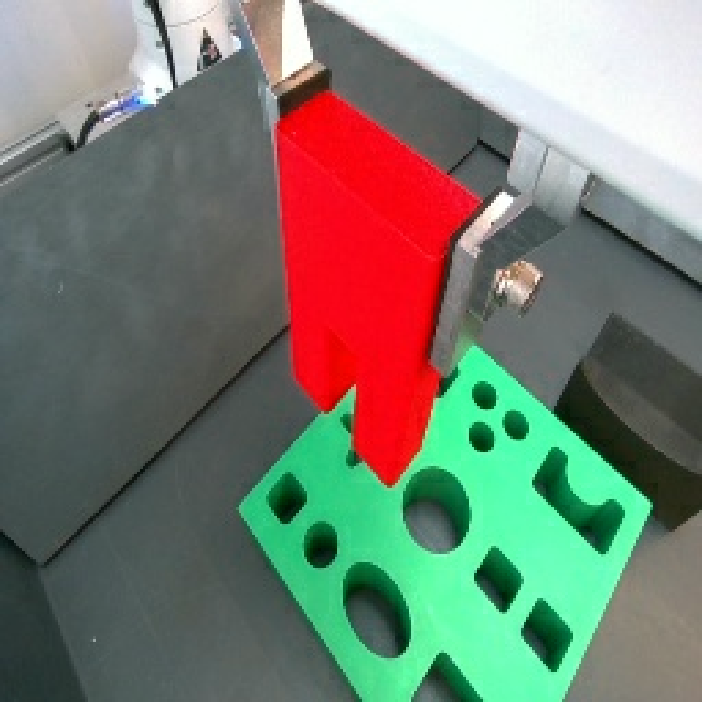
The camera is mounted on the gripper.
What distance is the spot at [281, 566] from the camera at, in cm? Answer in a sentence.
The camera is 32.2 centimetres from the spot at [281, 566].
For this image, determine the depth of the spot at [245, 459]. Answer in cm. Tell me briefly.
Depth: 41.6 centimetres.
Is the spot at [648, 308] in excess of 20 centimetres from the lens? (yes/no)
Yes
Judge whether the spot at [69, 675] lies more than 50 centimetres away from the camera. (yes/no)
No
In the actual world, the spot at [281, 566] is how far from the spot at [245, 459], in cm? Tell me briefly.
Looks like 11.4 centimetres.
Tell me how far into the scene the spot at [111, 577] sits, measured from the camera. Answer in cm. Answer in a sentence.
It's roughly 37.2 centimetres from the lens.
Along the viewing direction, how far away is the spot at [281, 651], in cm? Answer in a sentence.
It's roughly 34.2 centimetres from the lens.
